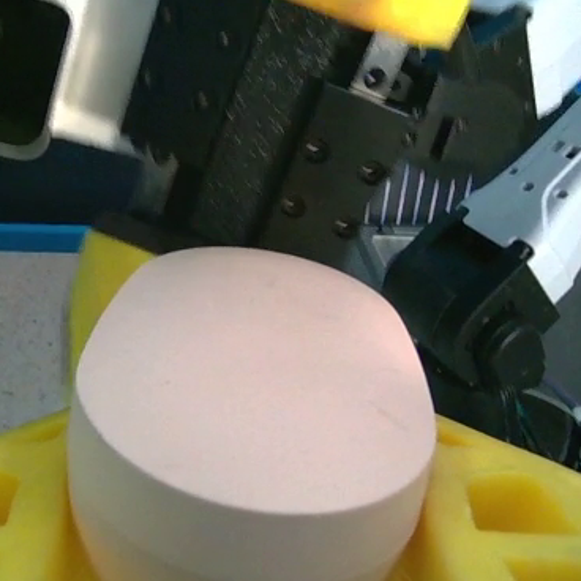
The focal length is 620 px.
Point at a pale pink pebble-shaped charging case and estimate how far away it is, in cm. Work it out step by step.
Pixel: (253, 427)
Edge pixels: (70, 423), (434, 423)
Size in pixels = 434 - 70 = 364 px
Real size ≈ 3.6 cm
Distance from the camera = focal length × real size / size in pixels = 620 × 3.6 / 364 = 6.1 cm
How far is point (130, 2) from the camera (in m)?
0.153
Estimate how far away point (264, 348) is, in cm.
6.9
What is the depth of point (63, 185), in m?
0.662
